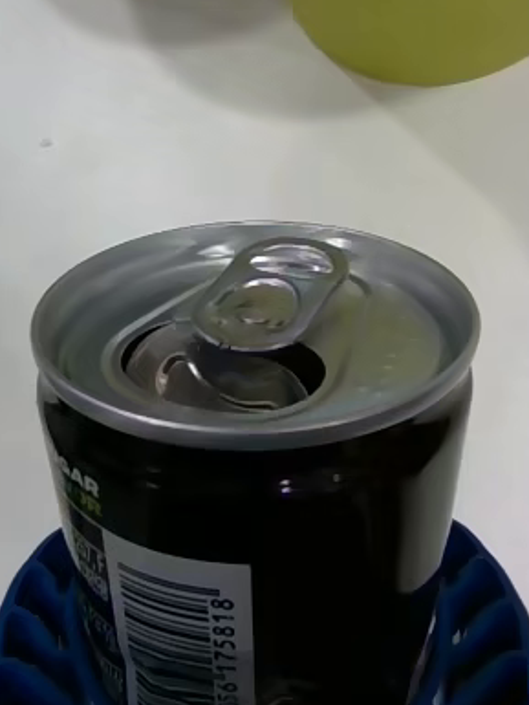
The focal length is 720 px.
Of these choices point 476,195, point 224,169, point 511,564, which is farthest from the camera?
point 224,169

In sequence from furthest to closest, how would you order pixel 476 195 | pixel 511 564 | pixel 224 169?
pixel 224 169 > pixel 476 195 > pixel 511 564

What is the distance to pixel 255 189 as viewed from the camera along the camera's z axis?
34.2cm

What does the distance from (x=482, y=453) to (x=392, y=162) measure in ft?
0.449

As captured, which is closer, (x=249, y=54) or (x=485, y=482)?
(x=485, y=482)

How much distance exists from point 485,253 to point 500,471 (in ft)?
0.305

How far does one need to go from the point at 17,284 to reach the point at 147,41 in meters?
0.147

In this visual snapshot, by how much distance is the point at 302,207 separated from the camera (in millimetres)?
335

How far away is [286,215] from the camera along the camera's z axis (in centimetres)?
33.5

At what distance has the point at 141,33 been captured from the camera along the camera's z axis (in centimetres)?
37.3

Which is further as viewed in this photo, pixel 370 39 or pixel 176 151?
pixel 176 151

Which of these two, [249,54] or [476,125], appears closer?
[476,125]

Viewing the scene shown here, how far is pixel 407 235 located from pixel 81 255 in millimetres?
157

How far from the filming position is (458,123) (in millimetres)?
328

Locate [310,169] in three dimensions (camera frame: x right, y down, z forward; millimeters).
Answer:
(22, -87, 338)

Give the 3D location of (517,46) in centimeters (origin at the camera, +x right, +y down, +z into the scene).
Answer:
(11.3, -13.7, 31.1)

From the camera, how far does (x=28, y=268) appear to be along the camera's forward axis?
356mm

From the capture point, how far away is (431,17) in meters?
0.278

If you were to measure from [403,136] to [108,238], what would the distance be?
15.0 cm

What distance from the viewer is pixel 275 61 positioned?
35.3 cm

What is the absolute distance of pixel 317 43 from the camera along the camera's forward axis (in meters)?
0.344

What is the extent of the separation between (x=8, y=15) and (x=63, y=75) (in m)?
0.059

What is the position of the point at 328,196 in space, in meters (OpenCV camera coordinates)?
(0.030, -0.073, 0.334)
